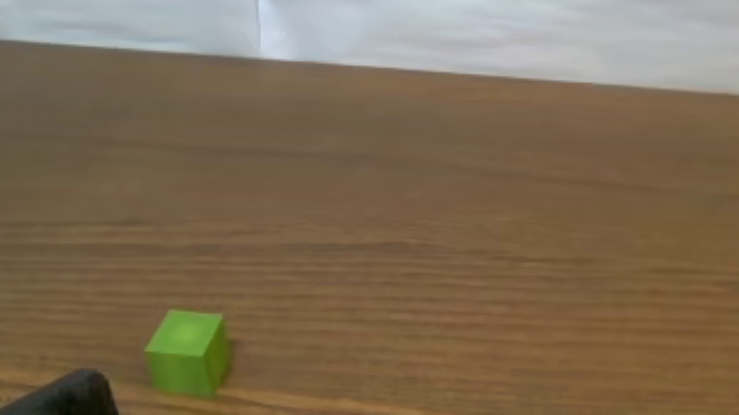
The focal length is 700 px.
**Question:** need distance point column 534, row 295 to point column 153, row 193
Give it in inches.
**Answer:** around 10 in

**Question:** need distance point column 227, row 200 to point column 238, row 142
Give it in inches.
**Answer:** around 3 in

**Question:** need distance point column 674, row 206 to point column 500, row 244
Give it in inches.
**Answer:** around 5 in

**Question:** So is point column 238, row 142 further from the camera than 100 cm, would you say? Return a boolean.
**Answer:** false

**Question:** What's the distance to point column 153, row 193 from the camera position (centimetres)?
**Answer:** around 47 cm

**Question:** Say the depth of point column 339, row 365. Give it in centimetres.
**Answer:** around 34 cm

